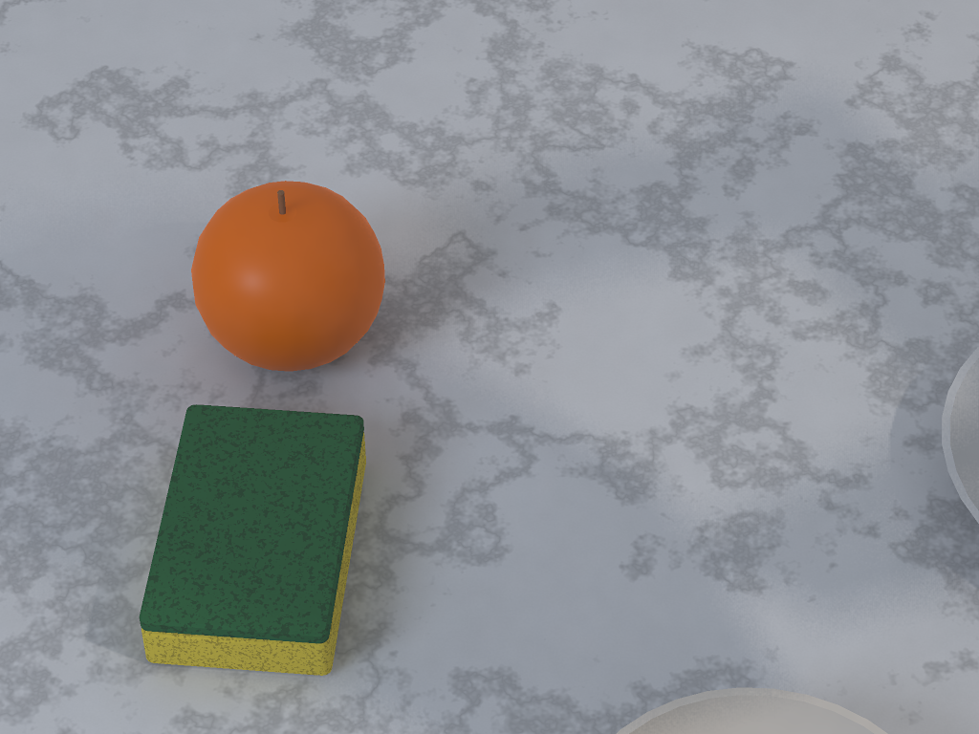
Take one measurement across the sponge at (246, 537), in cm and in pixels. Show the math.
Actual size ≈ 6.7 cm
Opposite edges: (160, 523), (350, 555)
Size in pixels = √((350 - 160)² + (555 - 523)²) = 193 px
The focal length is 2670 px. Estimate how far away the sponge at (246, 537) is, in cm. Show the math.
Distance from the camera = focal length · actual size / size in pixels = 2670 · 6.7 / 193 = 92.7 cm
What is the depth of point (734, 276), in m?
1.049
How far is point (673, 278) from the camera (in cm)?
104.8
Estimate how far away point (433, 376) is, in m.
1.015
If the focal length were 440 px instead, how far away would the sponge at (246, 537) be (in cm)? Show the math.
Distance from the camera = focal length · actual size / size in pixels = 440 · 6.7 / 193 = 15.3 cm
